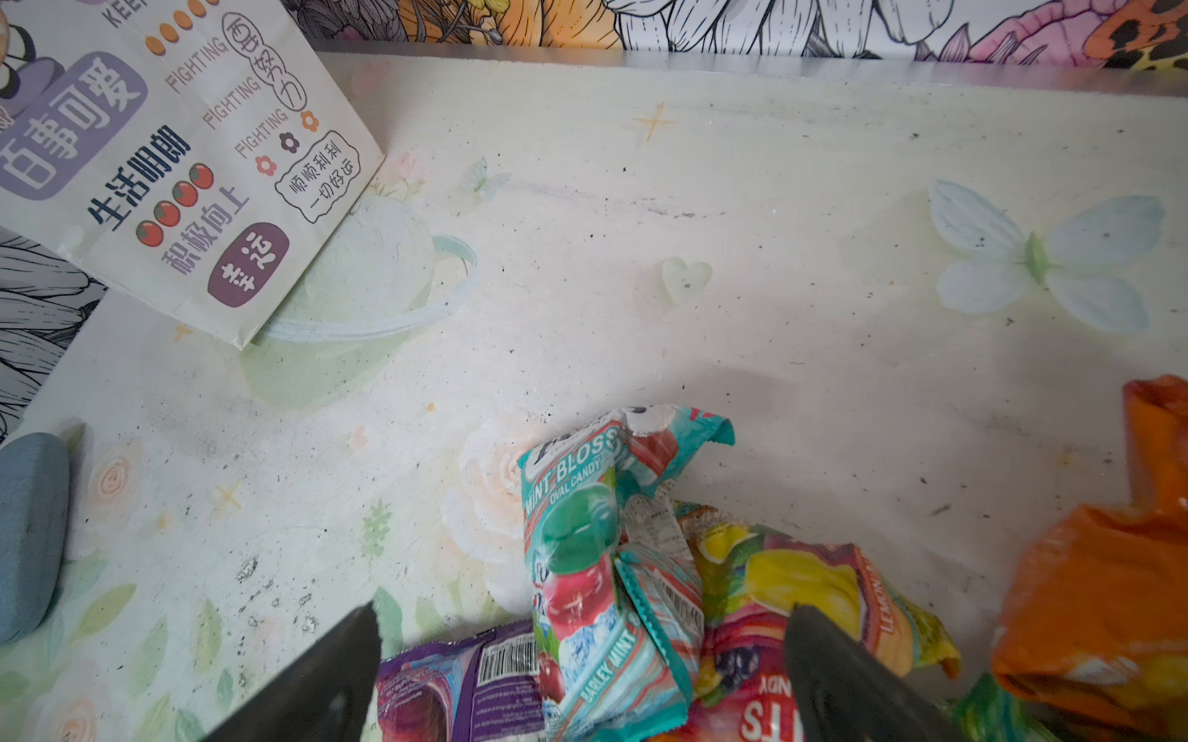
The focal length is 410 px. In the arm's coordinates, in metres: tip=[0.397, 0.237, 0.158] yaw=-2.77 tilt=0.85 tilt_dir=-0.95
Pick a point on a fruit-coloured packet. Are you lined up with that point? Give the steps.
Fruit-coloured packet: pixel (616, 583)
Going straight down, the gripper lands at: (623, 602)
Gap right in the picture ~ -0.003 m
Gap up in the picture ~ 0.006 m
Picture right, in the arm's axes = (cos(yaw), sin(yaw)) = (cos(-2.77), sin(-2.77)) = (-0.932, -0.363)
Picture up, in the arm's axes = (-sin(yaw), cos(yaw)) = (0.363, -0.932)
Move = gap right * picture right + gap up * picture up = -0.003 * (-0.932, -0.363) + 0.006 * (0.363, -0.932) = (0.005, -0.005) m
New position = tip + move = (0.397, 0.237) + (0.005, -0.005) = (0.402, 0.232) m
Length of the move = sqrt(0.005**2 + (-0.005)**2) = 0.007 m
Lined up (within 0.02 m)? 0.007 < 0.02, so yes
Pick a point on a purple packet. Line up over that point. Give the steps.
Purple packet: pixel (455, 691)
Going straight down, the gripper lands at: (623, 602)
Gap right in the picture ~ -0.091 m
Gap up in the picture ~ -0.043 m
Picture right, in the arm's axes = (cos(yaw), sin(yaw)) = (cos(-2.77), sin(-2.77)) = (-0.932, -0.363)
Picture up, in the arm's axes = (-sin(yaw), cos(yaw)) = (0.363, -0.932)
Move = gap right * picture right + gap up * picture up = -0.091 * (-0.932, -0.363) + (-0.043) * (0.363, -0.932) = (0.069, 0.073) m
New position = tip + move = (0.397, 0.237) + (0.069, 0.073) = (0.466, 0.310) m
Length of the move = sqrt(0.069**2 + 0.073**2) = 0.100 m
Lined up before the move (within 0.02 m)? 0.100 >= 0.02, so no
